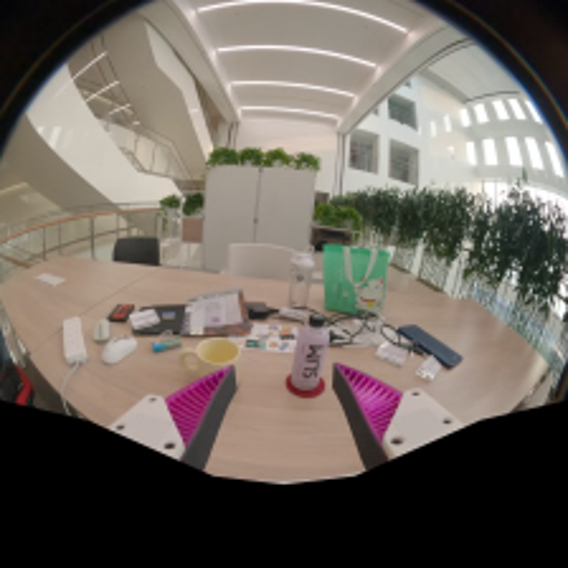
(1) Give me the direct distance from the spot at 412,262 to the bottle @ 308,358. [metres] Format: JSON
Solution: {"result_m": 3.66}
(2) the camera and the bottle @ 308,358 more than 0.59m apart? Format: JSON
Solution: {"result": false}
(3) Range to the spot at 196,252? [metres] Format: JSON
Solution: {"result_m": 3.45}
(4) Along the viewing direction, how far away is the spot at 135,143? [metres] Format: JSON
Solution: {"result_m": 3.32}
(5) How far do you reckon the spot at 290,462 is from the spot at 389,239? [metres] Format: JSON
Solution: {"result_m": 4.36}
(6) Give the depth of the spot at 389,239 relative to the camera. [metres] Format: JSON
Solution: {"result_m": 3.96}
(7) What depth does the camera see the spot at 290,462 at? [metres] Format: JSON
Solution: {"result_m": 0.26}
